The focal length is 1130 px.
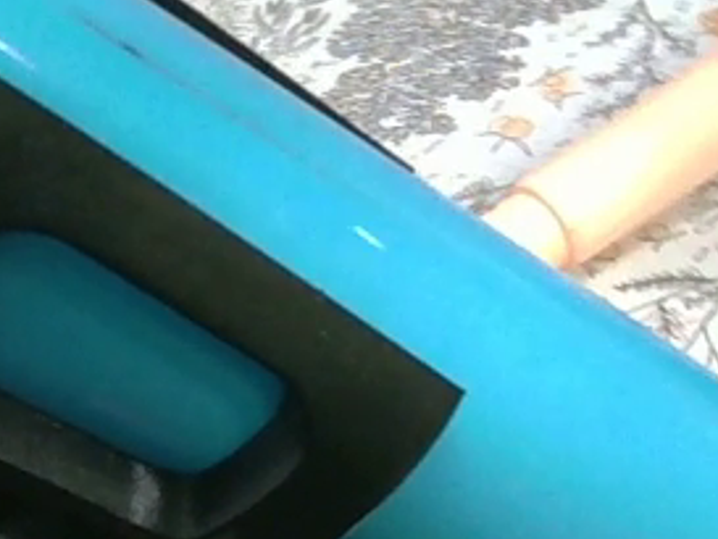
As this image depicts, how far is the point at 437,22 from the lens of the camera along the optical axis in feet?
1.578

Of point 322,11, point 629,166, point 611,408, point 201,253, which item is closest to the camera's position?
point 201,253

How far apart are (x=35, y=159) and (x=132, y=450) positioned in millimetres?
26

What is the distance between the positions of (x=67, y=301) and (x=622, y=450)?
4.8 centimetres

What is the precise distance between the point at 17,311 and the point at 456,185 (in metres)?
0.341

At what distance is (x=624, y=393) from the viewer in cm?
9.8

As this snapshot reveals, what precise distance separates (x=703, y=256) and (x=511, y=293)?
28.9 cm

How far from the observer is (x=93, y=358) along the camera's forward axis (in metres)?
0.075

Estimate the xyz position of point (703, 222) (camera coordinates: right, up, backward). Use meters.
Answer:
(0.103, 0.014, -0.379)

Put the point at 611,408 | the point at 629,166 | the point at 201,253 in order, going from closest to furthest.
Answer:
the point at 201,253
the point at 611,408
the point at 629,166

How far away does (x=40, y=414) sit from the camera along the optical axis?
0.078 m

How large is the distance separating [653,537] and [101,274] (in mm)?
53

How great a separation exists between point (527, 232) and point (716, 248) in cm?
6.1

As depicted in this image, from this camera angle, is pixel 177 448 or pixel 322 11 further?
pixel 322 11

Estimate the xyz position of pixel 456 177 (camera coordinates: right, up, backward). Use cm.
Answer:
(3.1, 3.2, -41.0)

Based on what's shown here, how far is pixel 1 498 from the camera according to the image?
0.326 ft

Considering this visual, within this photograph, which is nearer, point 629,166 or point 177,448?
point 177,448

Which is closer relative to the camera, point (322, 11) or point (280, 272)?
point (280, 272)

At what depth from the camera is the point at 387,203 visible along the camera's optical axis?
8.7 cm

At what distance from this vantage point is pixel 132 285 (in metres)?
0.072

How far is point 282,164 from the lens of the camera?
8.1 centimetres

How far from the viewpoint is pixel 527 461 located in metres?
0.092

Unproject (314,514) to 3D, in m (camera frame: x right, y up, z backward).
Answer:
(-0.003, -0.018, -0.083)
